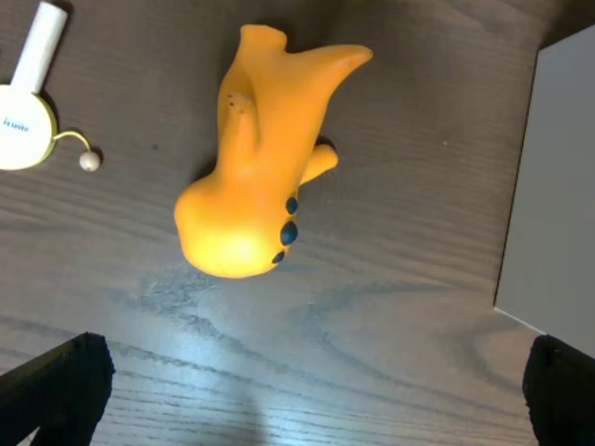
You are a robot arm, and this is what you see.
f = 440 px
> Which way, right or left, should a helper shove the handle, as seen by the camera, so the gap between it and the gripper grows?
left
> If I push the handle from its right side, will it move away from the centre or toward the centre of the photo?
away from the centre
